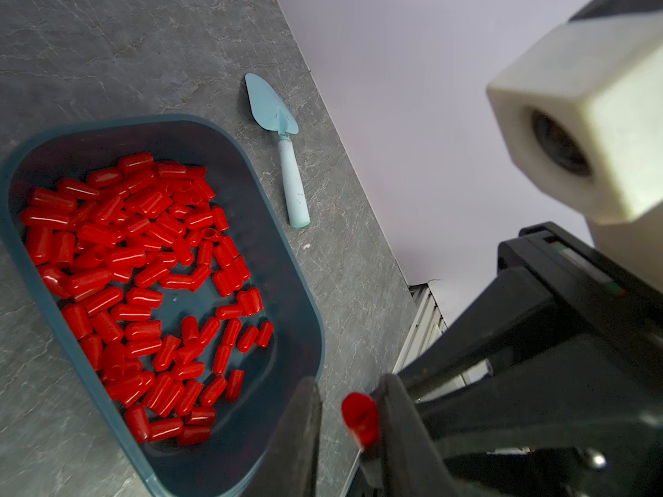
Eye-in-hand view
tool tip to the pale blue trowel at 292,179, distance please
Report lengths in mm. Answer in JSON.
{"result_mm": 303}
